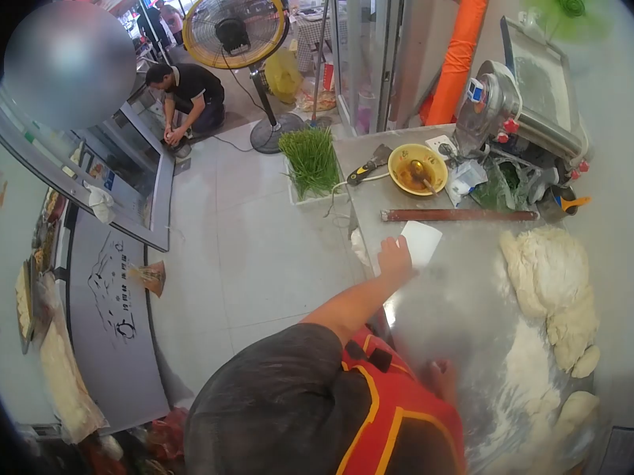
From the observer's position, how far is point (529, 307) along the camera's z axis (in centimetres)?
45.7

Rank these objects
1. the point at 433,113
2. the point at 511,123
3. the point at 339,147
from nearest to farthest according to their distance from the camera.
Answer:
1. the point at 511,123
2. the point at 339,147
3. the point at 433,113

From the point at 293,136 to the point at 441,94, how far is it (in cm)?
89.0

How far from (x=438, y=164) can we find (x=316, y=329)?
59.7 cm

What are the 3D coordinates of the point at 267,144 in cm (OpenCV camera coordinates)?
(-38.8, -70.8, 173.6)

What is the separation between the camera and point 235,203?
167.1 cm

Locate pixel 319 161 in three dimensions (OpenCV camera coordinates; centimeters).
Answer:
(0.9, -49.4, 152.7)

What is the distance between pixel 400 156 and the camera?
26.25 inches

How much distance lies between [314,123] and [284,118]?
0.399 metres

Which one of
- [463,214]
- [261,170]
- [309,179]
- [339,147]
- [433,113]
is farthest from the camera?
[261,170]

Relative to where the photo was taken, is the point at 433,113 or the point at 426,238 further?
the point at 433,113

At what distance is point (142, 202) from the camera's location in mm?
1527

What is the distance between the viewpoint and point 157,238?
1.449 metres

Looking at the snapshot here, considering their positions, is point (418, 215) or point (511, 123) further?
point (418, 215)

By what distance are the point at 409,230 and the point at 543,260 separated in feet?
1.346

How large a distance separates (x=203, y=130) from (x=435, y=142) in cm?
190.3

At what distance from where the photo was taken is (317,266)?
55.43 inches

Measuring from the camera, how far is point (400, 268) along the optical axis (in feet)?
1.695

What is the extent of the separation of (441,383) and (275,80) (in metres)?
2.174

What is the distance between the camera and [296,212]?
1521 millimetres

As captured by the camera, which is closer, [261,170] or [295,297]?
[295,297]

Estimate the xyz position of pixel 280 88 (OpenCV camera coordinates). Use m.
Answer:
(-0.341, -1.284, 1.805)

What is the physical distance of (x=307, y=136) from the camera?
140.7 cm
